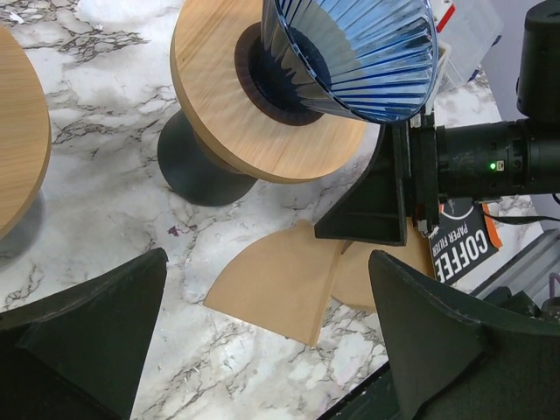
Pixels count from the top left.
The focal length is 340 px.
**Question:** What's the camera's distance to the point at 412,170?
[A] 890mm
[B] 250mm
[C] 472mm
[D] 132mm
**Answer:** [B] 250mm

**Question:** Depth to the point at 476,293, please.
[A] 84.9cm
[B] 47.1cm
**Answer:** [B] 47.1cm

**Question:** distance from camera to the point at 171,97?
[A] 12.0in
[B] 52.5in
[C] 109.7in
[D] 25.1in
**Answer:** [A] 12.0in

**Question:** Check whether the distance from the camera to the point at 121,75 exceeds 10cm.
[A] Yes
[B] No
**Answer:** [A] Yes

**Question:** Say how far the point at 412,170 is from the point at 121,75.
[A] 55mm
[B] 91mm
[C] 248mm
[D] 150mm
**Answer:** [C] 248mm

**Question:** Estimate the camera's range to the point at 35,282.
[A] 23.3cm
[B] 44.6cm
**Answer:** [A] 23.3cm

